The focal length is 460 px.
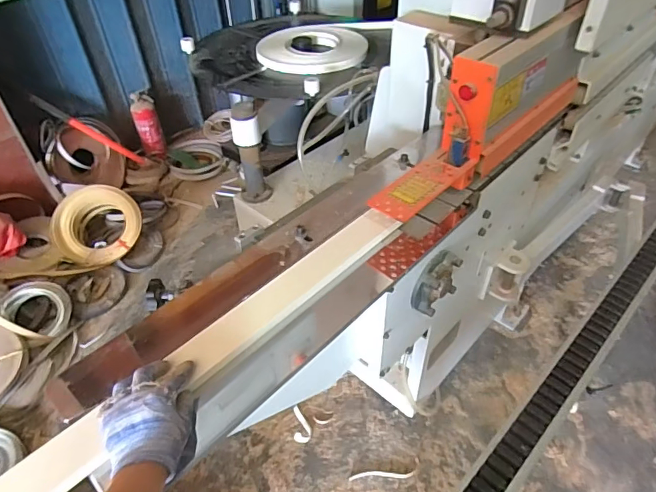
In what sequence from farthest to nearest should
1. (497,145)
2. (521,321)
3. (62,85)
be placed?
(62,85)
(521,321)
(497,145)

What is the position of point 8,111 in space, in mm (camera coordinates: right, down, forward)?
(-1415, -597, 2015)

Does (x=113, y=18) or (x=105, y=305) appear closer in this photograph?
(x=105, y=305)

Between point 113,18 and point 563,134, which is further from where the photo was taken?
point 113,18

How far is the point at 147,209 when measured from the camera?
7.333 feet

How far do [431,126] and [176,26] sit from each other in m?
2.067

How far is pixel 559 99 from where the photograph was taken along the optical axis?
1.022m

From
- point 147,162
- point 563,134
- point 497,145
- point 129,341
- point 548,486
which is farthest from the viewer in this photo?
point 147,162

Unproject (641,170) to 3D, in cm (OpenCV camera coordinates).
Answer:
(159.0, -38.4, 231.3)

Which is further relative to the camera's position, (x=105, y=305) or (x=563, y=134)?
(x=105, y=305)

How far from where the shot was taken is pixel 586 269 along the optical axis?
186.6 cm

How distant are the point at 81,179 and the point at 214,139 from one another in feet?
2.530

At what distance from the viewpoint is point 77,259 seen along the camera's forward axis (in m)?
1.983

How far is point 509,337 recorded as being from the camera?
1661mm

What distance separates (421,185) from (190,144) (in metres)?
2.244

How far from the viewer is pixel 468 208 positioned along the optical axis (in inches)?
34.28

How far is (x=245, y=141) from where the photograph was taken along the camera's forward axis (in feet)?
4.150

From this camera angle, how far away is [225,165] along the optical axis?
8.428ft

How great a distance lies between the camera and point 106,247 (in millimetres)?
2027

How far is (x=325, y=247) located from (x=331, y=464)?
909 mm

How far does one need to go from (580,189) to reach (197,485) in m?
1.624

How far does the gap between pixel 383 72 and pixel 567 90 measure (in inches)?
16.63

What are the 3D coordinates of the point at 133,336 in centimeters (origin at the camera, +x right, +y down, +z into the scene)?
(-26.1, 12.1, 61.0)
